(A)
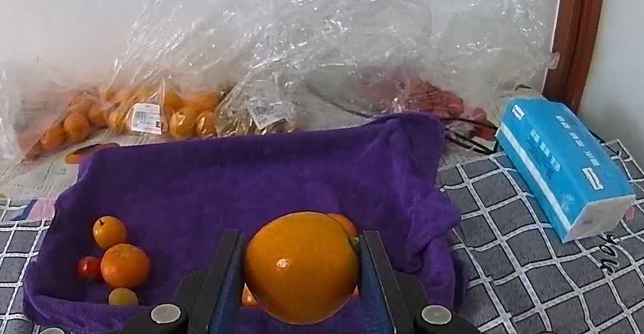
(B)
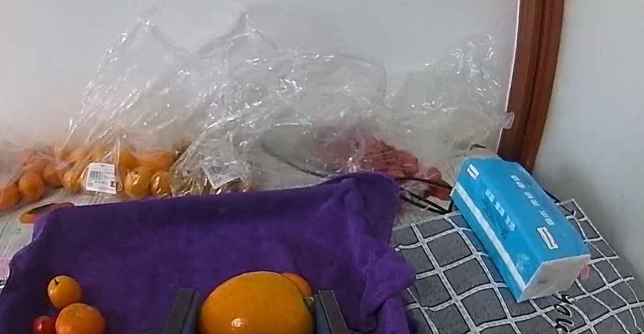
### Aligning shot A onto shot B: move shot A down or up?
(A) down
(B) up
(A) down

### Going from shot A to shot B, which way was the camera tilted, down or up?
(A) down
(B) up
(B) up

